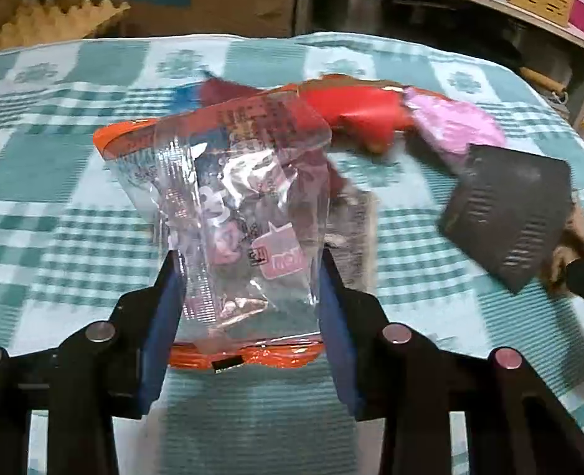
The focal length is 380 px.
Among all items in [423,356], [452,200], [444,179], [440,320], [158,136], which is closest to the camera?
[423,356]

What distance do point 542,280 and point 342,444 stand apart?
167mm

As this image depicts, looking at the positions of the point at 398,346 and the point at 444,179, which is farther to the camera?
the point at 444,179

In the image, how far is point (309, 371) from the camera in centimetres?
16.7

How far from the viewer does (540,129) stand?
1.149 feet

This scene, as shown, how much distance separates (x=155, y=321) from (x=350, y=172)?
0.202m

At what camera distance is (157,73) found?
32.4 centimetres

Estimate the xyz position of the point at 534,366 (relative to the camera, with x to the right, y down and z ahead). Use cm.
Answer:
(13.4, 7.7, 17.4)

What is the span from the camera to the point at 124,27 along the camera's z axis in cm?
65.3

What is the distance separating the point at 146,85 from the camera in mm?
308

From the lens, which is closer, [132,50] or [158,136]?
[158,136]

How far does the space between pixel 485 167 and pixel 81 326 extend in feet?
0.754

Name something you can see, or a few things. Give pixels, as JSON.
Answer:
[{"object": "clear wrapper", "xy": [241, 206]}]

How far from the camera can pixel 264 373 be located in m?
0.163

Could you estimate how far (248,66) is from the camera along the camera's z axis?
0.345m

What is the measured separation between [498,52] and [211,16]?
2.152 feet

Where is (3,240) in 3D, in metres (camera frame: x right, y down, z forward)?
(-0.165, 0.010, 0.178)

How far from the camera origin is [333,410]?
0.511ft
